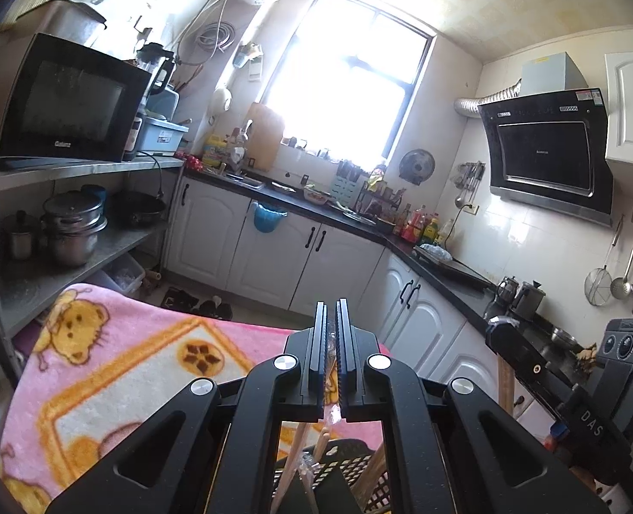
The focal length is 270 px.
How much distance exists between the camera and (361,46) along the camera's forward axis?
1714 millimetres

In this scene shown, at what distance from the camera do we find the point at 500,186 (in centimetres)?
128.6

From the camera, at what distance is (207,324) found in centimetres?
52.3

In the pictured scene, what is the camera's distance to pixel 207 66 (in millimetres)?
1277

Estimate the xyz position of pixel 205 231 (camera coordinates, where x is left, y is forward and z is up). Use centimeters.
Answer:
(62.9, 141.1, 13.9)

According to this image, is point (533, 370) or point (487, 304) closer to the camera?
point (533, 370)

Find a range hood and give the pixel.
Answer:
[550,146]

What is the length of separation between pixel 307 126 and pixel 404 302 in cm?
149.2

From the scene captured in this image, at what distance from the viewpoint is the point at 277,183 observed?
189.2cm

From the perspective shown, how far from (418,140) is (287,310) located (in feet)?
5.39

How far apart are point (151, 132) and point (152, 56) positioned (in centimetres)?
34.4

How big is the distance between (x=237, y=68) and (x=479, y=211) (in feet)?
6.57

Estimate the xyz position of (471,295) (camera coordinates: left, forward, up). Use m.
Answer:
(-0.632, 0.947, -0.164)

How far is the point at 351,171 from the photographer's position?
1.93 metres

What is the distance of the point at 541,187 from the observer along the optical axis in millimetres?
963

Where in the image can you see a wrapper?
[333, 344]

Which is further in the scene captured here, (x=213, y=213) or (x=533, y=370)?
(x=213, y=213)

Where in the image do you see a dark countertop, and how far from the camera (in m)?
[360, 228], 1.509 m

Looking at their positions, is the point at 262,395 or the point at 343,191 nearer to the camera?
the point at 262,395

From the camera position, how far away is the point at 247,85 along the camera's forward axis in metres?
1.63

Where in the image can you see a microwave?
(64, 103)
